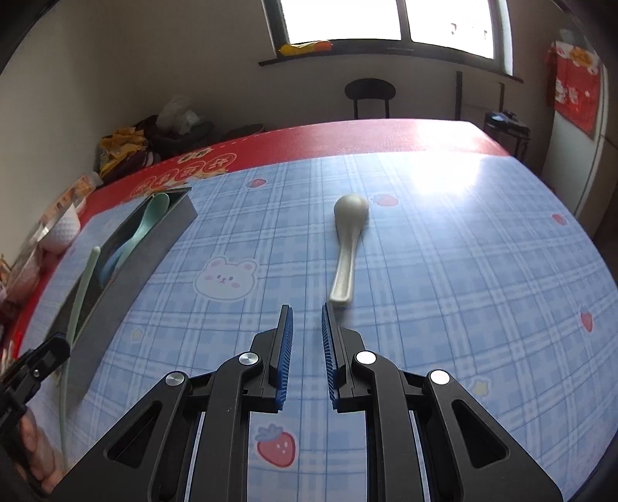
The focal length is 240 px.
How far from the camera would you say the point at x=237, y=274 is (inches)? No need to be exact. approx. 8 in
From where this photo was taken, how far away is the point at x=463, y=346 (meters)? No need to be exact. approx. 0.13 m
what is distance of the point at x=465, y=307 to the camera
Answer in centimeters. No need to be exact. approx. 15 cm
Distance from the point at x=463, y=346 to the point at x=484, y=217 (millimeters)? approx. 161 mm
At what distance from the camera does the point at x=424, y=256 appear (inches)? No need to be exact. approx. 8 in
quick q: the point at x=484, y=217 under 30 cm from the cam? yep
